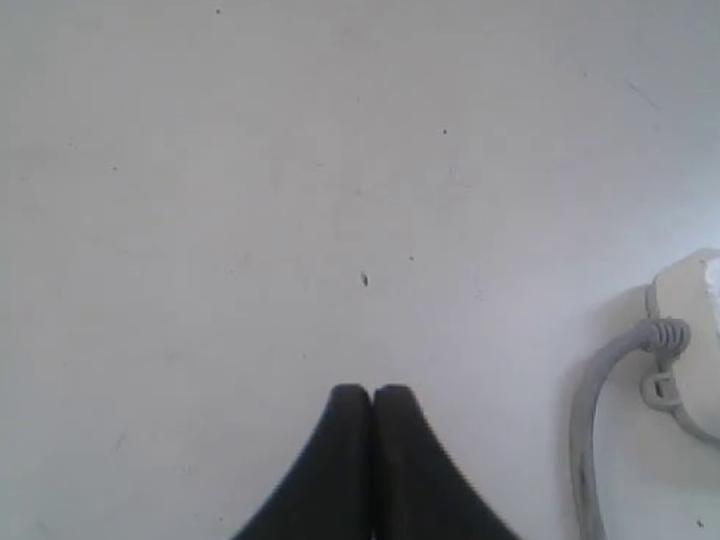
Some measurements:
The distance from the camera to the surface at (621, 264) exceeds that to the surface at (350, 253) by 4.9 cm.
Taking depth into account, the surface at (350, 253) and the surface at (621, 264) are 11.2 cm apart.
Going straight from the surface at (719, 484) to the surface at (537, 61) covers 18.4 cm.
The camera is separated from the surface at (194, 157) by 21.8 cm.
